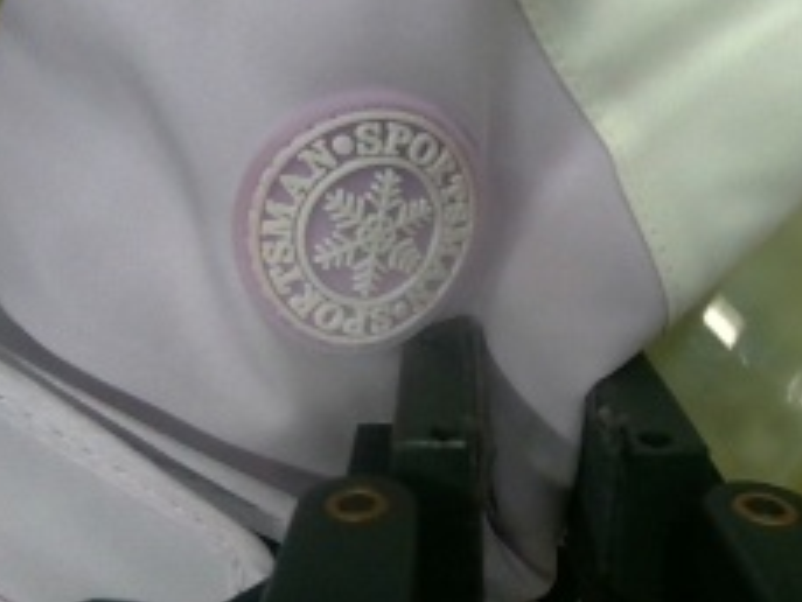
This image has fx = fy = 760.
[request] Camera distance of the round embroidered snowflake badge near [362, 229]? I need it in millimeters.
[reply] Somewhere near 84 mm.
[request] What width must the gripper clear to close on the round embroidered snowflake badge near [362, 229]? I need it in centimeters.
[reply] 2.6 cm wide.
